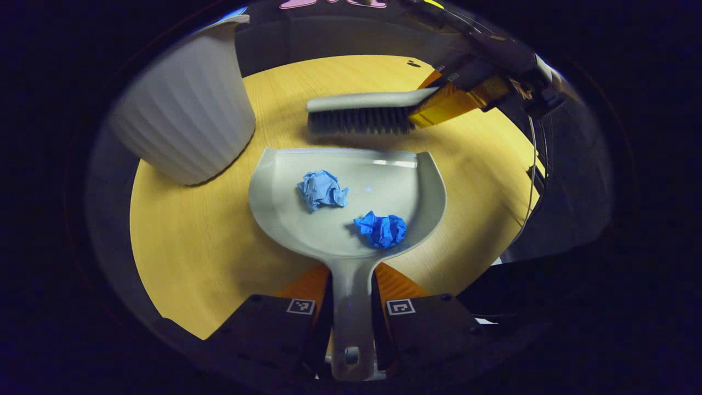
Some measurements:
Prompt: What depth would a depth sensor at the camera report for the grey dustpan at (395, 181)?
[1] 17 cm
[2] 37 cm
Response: [1] 17 cm

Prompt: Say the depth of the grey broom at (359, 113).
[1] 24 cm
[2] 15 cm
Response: [2] 15 cm

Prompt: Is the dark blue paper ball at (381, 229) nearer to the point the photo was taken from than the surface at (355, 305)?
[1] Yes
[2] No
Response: [2] No

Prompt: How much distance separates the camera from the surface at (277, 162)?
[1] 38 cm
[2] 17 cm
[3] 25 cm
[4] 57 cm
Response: [2] 17 cm

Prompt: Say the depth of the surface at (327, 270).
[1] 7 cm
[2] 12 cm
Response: [2] 12 cm

